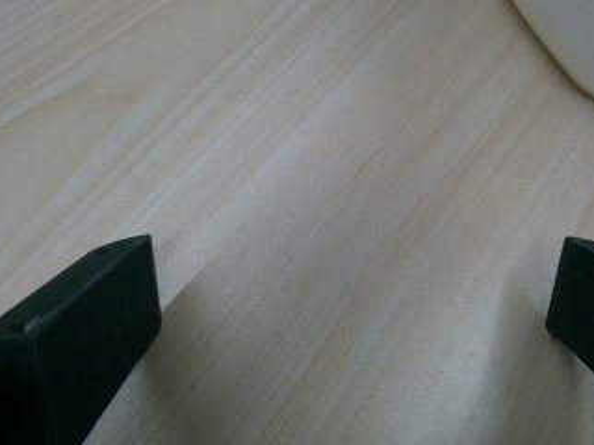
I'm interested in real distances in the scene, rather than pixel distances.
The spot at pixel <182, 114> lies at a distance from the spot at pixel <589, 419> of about 136 millimetres.
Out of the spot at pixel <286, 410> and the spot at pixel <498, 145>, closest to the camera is the spot at pixel <286, 410>.
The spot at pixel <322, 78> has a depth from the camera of 135 millimetres.
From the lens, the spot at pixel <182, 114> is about 131 millimetres away.
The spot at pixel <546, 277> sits 101 millimetres from the camera.
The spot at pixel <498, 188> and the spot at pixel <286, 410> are 83 millimetres apart.
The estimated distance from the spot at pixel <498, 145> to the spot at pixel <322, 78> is 60 millimetres.
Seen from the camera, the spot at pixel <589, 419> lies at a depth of 86 millimetres.
